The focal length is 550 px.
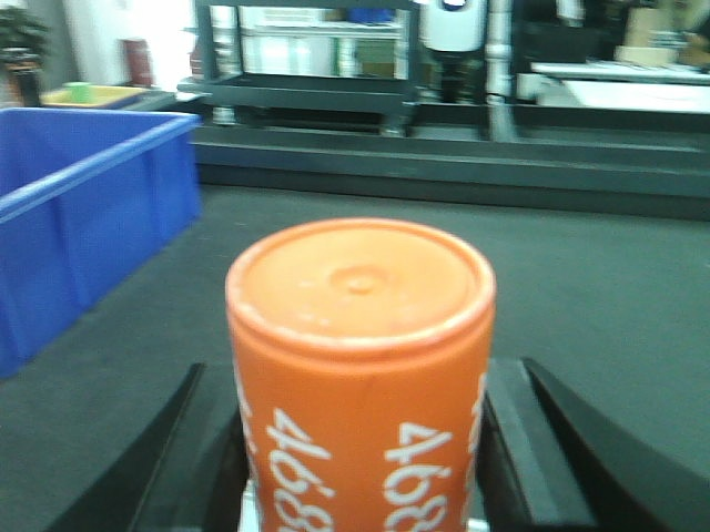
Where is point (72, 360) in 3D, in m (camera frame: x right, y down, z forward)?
(-0.296, 0.120, 0.580)

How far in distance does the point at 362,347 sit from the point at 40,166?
3.306 feet

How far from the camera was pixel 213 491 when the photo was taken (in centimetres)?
7.9

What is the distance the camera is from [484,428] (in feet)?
0.316

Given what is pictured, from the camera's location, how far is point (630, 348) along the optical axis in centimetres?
59.7

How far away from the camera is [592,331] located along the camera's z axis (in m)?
0.626

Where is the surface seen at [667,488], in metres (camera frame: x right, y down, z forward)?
(0.039, 0.031, 0.070)

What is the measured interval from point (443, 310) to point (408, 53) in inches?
63.74

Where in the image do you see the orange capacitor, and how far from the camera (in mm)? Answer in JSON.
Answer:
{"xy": [359, 366], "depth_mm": 78}

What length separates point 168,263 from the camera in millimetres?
775

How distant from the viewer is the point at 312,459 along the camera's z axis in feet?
0.281

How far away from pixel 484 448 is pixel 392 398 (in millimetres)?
28

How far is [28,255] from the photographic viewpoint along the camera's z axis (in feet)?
1.828

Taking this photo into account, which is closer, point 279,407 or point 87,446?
point 279,407

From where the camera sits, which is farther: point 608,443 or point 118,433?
point 118,433

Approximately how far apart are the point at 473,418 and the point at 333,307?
0.029 metres

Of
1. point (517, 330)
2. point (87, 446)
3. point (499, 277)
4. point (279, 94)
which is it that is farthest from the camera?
point (279, 94)

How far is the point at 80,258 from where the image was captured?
0.630 m
